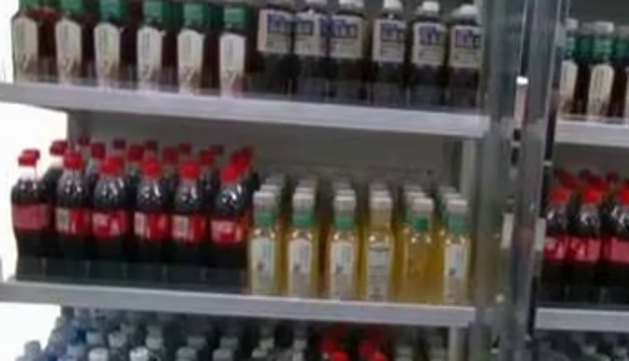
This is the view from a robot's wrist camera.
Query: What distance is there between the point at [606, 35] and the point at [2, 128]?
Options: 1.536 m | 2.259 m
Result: 1.536 m
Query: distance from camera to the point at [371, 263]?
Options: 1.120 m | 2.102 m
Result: 1.120 m
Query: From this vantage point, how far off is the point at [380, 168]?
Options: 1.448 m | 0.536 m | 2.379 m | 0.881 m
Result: 1.448 m
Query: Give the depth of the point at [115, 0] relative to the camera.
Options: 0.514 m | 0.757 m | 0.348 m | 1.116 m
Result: 1.116 m
